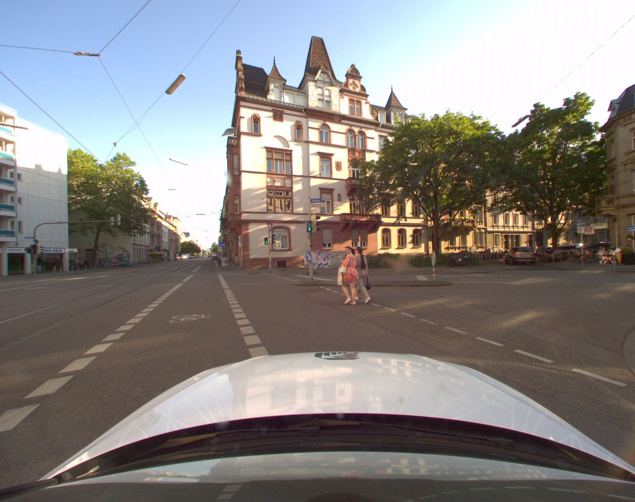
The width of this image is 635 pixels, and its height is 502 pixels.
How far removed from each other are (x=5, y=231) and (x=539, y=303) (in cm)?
4645

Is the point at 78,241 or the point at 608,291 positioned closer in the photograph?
the point at 608,291

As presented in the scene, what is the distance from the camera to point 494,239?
39882 millimetres

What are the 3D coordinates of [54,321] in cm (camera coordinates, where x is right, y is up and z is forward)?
(-656, -174, 717)

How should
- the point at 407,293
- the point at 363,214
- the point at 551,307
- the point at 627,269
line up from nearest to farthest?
the point at 551,307 < the point at 407,293 < the point at 627,269 < the point at 363,214

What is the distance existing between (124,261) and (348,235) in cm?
4685

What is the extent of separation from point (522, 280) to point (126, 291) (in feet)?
61.2

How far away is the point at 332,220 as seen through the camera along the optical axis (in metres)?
30.2

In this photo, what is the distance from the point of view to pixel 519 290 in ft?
30.6

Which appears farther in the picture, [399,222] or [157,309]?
[399,222]

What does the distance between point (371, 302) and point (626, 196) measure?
29040 mm

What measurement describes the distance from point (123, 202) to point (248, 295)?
154ft

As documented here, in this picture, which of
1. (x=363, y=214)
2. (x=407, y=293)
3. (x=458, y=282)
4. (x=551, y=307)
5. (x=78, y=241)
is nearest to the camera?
(x=551, y=307)

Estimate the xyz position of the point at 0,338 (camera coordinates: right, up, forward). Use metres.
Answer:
(-6.26, -1.70, 5.74)

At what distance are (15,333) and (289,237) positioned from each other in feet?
75.8

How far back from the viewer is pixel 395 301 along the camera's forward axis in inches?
316

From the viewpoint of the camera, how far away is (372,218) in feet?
102

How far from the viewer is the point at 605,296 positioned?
7.82 m

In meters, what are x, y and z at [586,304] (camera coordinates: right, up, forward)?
(7.35, -1.44, 6.93)

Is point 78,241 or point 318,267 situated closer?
point 318,267

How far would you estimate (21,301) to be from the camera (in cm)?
1102

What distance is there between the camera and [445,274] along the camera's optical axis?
1771 cm

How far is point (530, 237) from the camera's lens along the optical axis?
43131 mm
